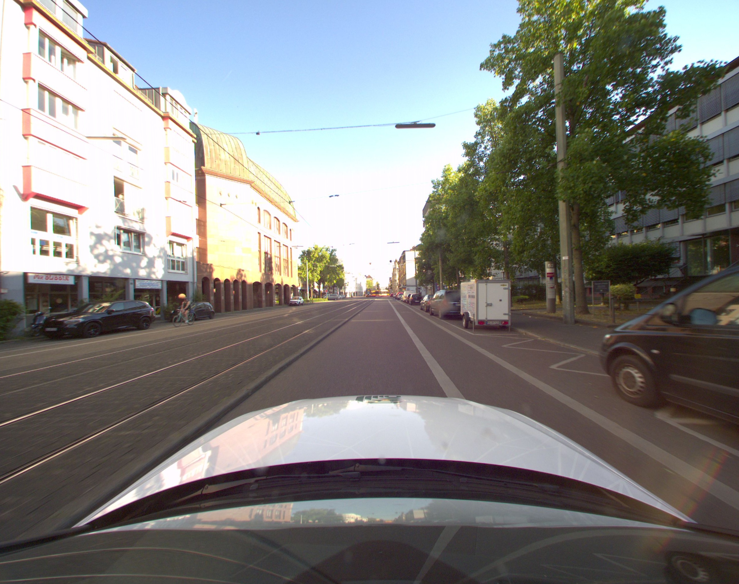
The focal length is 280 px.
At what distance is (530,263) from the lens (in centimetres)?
2233

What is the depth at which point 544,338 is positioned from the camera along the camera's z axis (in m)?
9.11

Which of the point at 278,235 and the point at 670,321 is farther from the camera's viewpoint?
the point at 278,235

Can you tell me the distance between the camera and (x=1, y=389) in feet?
15.7

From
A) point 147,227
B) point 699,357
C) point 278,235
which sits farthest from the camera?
point 278,235

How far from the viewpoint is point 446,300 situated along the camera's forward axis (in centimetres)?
1577

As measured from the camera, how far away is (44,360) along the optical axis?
789cm

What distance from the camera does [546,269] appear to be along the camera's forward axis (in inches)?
578

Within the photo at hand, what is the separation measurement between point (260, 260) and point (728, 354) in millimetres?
40759

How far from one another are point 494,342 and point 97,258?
21829 millimetres

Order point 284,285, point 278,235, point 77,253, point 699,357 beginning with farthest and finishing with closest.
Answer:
point 284,285
point 278,235
point 77,253
point 699,357

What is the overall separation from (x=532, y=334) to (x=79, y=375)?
40.4ft

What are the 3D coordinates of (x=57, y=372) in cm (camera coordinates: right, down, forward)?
(-672, 173, 587)

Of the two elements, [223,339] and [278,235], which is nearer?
[223,339]

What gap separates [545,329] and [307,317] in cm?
1343

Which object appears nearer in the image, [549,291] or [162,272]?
[549,291]

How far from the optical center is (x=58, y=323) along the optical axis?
12.7m

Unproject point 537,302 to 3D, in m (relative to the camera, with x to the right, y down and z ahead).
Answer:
(14.25, 1.07, 24.24)

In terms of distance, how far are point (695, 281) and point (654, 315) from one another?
0.50 m

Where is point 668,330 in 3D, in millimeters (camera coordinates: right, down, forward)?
(3465, 467, 3258)

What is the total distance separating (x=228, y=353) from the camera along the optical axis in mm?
7285

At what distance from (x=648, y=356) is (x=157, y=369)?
27.4ft

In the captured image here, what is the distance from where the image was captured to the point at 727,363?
2.66m
